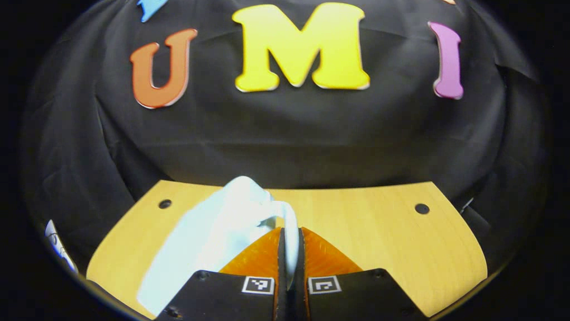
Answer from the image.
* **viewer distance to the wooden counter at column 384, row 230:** 366 millimeters
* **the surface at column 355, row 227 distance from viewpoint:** 392 millimeters
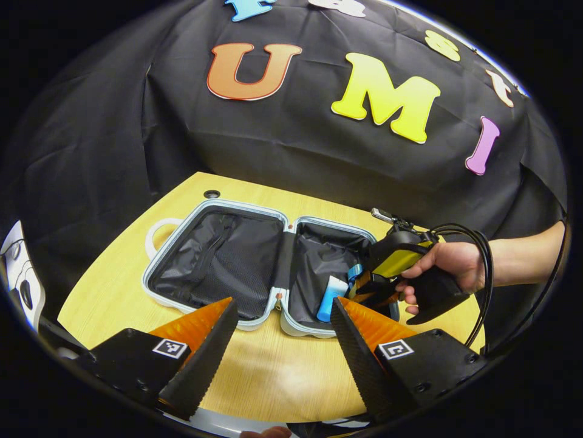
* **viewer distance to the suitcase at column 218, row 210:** 446 millimeters
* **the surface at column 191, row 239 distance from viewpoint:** 352 millimeters
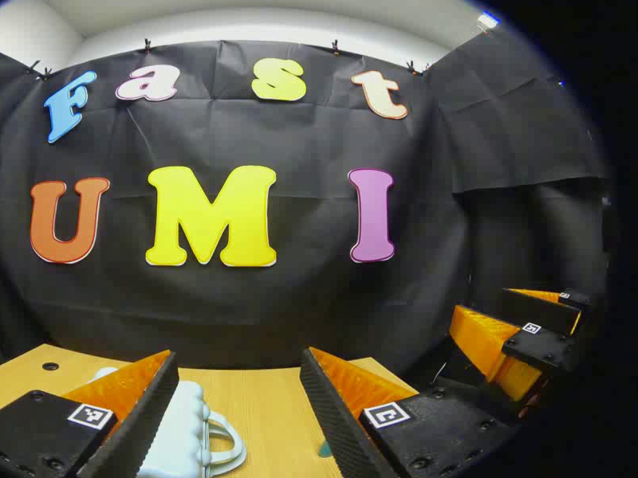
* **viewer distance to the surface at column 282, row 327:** 623 millimeters
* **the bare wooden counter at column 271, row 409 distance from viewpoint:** 422 millimeters
